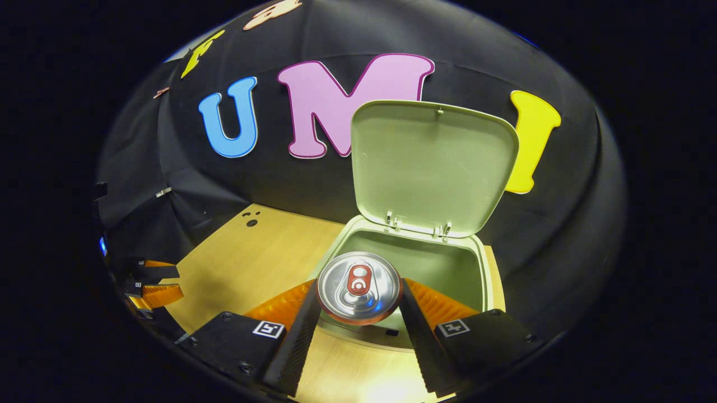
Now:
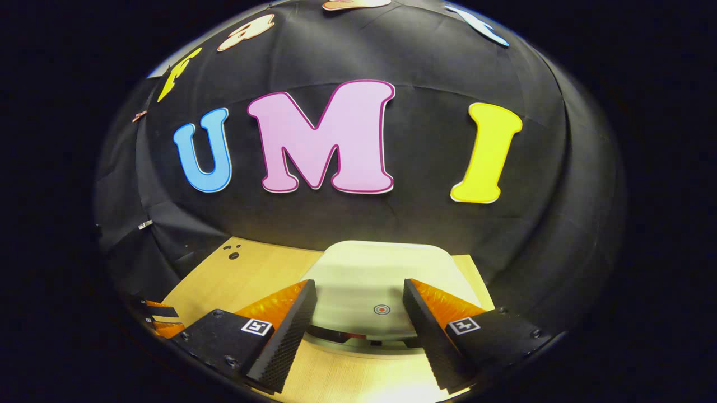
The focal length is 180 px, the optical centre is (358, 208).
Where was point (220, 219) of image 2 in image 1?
[241, 185]
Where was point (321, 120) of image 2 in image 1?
[355, 88]
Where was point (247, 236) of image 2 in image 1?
[268, 203]
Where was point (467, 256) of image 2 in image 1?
[489, 247]
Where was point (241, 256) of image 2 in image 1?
[259, 223]
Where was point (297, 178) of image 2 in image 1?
[326, 144]
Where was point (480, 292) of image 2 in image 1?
[496, 287]
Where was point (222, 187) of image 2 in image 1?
[246, 152]
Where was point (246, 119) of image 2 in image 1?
[276, 86]
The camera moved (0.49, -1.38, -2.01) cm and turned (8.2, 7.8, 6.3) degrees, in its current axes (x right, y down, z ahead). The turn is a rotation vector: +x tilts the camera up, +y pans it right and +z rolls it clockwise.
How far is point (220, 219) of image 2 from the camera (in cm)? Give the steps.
In image 1: (241, 185)
Lens distortion: too large to triangulate
Depth ≈ 60.9 cm
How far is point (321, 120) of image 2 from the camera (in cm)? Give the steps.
In image 1: (355, 88)
Lens distortion: too large to triangulate
Depth ≈ 33.5 cm
